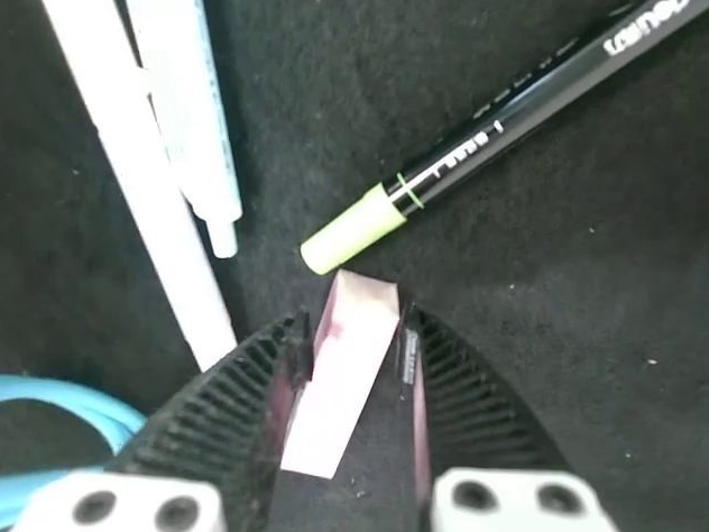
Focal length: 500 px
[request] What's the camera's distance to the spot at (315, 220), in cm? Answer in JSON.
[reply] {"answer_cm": 12.9}
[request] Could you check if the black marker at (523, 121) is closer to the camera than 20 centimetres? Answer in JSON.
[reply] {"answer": true}
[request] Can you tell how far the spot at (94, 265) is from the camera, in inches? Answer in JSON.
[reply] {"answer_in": 5.4}
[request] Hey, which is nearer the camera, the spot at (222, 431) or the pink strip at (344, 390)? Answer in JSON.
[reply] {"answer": "spot at (222, 431)"}
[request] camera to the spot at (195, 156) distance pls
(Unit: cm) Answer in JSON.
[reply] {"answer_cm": 12.1}
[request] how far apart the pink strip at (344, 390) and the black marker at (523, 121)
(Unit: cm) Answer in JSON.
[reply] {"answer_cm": 8.1}
